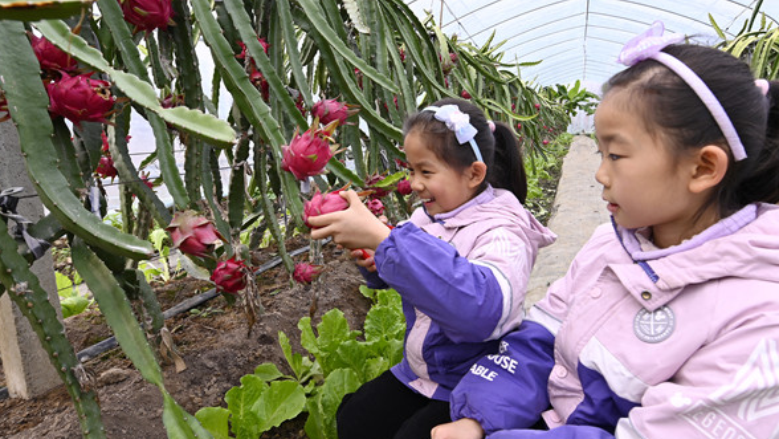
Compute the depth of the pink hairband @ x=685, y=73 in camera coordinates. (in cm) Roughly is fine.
59

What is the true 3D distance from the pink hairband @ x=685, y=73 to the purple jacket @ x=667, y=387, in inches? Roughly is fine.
11

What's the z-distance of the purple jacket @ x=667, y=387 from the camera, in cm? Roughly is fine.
56

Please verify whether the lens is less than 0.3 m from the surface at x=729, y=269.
no

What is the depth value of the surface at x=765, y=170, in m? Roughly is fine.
0.62

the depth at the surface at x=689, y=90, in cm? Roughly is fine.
60

